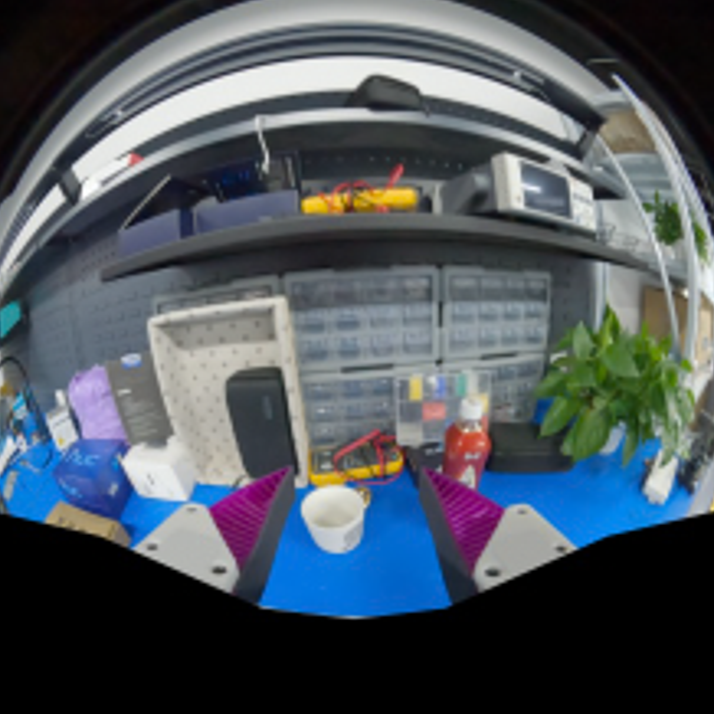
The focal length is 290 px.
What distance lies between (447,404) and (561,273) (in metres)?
0.593

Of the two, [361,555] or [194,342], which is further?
[194,342]

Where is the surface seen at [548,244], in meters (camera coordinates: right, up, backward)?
(0.325, 0.192, -0.375)

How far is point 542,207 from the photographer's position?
0.950 ft

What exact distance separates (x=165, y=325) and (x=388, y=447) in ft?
1.584

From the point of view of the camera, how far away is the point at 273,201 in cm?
40.7

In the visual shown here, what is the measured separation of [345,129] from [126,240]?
44.5cm

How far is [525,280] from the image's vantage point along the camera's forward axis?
51.3 cm

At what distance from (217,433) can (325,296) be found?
36.6cm

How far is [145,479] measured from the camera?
16.44 inches

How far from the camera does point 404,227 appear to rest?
343mm

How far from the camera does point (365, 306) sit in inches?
19.98

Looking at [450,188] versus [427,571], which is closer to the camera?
[427,571]

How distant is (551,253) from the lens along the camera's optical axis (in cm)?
65.7

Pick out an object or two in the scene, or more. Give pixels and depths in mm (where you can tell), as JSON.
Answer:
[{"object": "white cup", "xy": [335, 519], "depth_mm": 402}, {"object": "red bottle", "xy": [469, 440], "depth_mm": 323}, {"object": "loaded shelf", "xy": [365, 211]}, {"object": "green potted plant", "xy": [610, 388]}, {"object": "white perforated box", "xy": [224, 394]}]

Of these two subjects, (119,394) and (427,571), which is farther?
(119,394)

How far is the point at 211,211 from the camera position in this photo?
0.402 meters

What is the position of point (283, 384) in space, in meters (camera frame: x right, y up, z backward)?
(-0.120, -0.045, -0.455)
